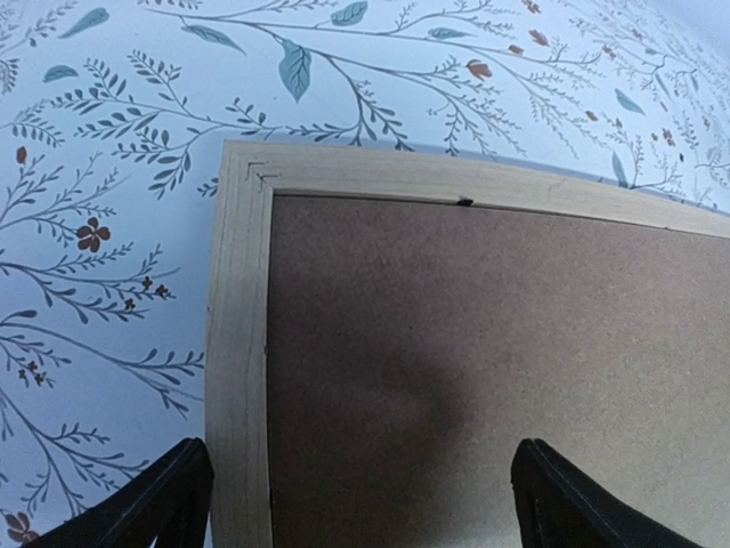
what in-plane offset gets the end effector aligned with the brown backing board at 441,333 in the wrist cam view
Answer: right by 2.9 cm / up by 0.5 cm
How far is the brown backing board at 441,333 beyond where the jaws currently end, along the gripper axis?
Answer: 5.4 cm
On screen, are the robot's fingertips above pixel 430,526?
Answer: yes
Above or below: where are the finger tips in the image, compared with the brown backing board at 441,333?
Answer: below
